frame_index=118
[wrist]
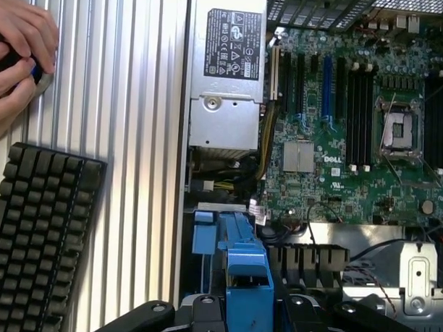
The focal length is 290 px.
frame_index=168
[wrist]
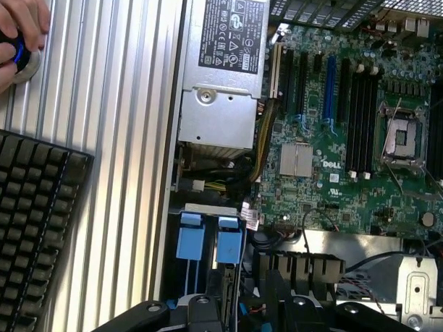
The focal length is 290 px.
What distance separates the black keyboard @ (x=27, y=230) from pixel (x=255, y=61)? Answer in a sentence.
The straight-line distance between the black keyboard @ (x=27, y=230) and pixel (x=255, y=61) is 12.7 in.
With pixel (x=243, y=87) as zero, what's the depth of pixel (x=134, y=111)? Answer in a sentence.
The additional distance from the camera to pixel (x=134, y=111), beyond pixel (x=243, y=87), is 6.2 in.
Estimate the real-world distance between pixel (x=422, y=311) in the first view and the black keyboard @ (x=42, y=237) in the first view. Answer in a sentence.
A straight line from pixel (x=422, y=311) in the first view to the black keyboard @ (x=42, y=237) in the first view would be 18.6 in long.
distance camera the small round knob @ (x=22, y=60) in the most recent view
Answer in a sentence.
Relative to the camera, the small round knob @ (x=22, y=60) in the most recent view sits at a depth of 14.1 in.
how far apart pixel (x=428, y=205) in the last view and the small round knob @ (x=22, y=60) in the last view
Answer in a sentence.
The vector from pixel (x=428, y=205) in the last view to the small round knob @ (x=22, y=60) in the last view has a length of 23.0 in.
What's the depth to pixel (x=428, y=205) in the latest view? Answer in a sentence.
Seen from the camera, pixel (x=428, y=205) in the latest view lies at a depth of 15.9 in.
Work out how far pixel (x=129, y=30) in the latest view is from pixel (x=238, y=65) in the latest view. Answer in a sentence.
Going straight from pixel (x=129, y=30) in the latest view to pixel (x=238, y=65) in the latest view covers 9.4 in.
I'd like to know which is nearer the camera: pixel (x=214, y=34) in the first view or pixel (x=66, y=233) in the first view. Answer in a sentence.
Comparing how far pixel (x=214, y=34) in the first view and pixel (x=66, y=233) in the first view are from the camera, the nearer is pixel (x=214, y=34) in the first view.
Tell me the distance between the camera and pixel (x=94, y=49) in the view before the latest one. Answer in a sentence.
Pixel (x=94, y=49) in the view before the latest one appears at a camera distance of 16.2 in.
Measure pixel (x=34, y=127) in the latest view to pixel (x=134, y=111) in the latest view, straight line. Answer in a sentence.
Measured in 3D, the distance from pixel (x=34, y=127) in the latest view to pixel (x=134, y=111) in the latest view is 5.2 in.
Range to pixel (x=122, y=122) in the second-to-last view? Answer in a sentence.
Pixel (x=122, y=122) in the second-to-last view sits 16.2 in from the camera.
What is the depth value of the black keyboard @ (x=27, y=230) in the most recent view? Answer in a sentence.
Looking through the camera, the black keyboard @ (x=27, y=230) in the most recent view is about 13.3 in away.
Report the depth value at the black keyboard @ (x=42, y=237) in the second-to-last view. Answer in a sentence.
Relative to the camera, the black keyboard @ (x=42, y=237) in the second-to-last view sits at a depth of 14.2 in.
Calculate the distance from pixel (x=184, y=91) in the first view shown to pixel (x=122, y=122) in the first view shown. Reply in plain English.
Straight-line distance, pixel (x=184, y=91) in the first view shown to pixel (x=122, y=122) in the first view shown: 7.8 in.
